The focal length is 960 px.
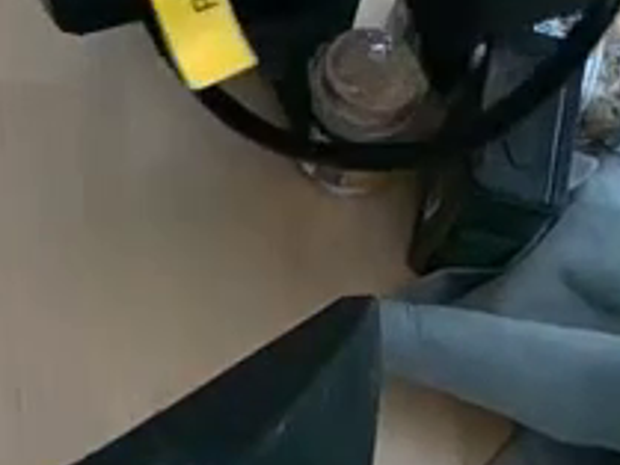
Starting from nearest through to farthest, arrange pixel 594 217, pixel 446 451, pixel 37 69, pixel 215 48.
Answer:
pixel 215 48, pixel 594 217, pixel 446 451, pixel 37 69

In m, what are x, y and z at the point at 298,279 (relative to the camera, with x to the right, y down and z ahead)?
(-0.003, 0.016, 0.334)

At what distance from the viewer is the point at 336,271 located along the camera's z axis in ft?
1.10

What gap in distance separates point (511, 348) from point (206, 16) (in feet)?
0.39

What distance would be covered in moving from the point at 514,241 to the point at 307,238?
3.20 inches

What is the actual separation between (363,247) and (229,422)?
0.26 meters

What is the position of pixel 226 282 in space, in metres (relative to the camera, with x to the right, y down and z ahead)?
(-0.026, 0.016, 0.332)

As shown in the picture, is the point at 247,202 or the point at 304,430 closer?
the point at 304,430

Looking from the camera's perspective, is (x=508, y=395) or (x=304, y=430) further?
(x=508, y=395)

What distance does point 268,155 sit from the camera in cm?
34.8

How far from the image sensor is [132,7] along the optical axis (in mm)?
220

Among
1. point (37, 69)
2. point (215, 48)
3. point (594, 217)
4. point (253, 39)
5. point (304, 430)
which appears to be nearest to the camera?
point (304, 430)

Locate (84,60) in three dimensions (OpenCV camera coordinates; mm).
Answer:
(-76, -60, 353)

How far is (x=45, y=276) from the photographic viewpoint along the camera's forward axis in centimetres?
32.6

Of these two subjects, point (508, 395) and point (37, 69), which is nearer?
point (508, 395)

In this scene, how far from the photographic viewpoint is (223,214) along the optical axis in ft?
1.11

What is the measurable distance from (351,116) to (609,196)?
0.09 metres

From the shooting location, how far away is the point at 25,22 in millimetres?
355

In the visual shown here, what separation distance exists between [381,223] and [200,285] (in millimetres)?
65

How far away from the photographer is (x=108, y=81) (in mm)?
351

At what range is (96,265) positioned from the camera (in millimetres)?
329

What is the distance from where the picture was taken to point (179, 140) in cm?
34.6
